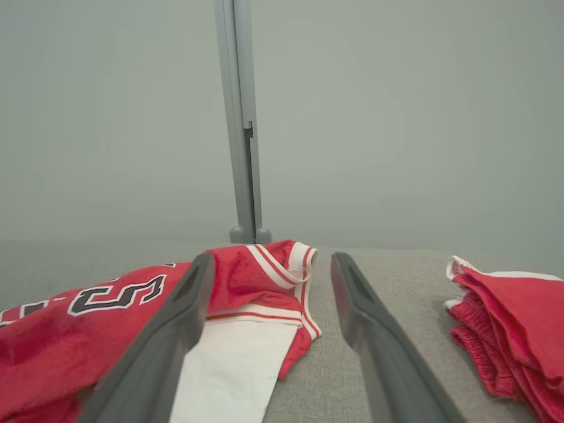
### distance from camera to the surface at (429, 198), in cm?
Around 67.2 cm.

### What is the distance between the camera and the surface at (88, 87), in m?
Around 0.671 m.

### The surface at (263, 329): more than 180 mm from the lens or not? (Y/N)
Y.

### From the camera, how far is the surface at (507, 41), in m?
Around 0.549 m.

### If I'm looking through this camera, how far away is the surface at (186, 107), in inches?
Around 26.2 in.

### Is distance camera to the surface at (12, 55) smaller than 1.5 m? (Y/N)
Y.

